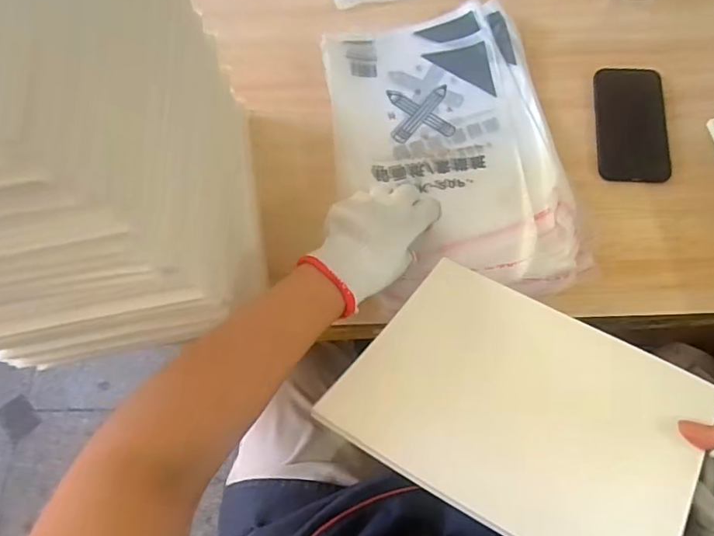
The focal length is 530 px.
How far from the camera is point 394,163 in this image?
0.58 m

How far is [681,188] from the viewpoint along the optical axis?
517 mm

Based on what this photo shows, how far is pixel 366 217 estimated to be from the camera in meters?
0.47

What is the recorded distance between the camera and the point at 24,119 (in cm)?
22.5

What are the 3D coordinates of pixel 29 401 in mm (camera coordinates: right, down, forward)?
(-845, 350, 1510)

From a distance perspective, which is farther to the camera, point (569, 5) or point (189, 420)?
point (569, 5)

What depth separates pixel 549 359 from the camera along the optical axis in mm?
414

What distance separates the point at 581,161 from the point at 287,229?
32.5cm

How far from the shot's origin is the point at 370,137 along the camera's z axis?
1.930ft

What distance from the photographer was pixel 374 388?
431 millimetres

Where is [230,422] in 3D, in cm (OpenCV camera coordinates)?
(-8.4, 10.6, 37.3)

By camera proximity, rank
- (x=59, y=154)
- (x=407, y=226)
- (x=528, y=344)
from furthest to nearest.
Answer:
(x=407, y=226) → (x=528, y=344) → (x=59, y=154)

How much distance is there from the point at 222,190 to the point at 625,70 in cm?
46.6

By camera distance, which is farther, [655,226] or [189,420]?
[655,226]

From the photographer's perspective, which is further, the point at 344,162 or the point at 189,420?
the point at 344,162

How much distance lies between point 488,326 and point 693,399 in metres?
0.17

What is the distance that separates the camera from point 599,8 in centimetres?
64.1

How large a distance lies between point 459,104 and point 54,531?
51.7 centimetres

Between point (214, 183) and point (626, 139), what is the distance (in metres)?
0.43

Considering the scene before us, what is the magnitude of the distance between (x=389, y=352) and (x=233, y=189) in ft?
0.67

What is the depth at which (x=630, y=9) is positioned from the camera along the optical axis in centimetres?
63.0

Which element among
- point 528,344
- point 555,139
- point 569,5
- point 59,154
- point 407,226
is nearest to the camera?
point 59,154

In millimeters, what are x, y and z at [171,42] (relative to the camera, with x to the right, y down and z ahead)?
(-132, -163, 405)
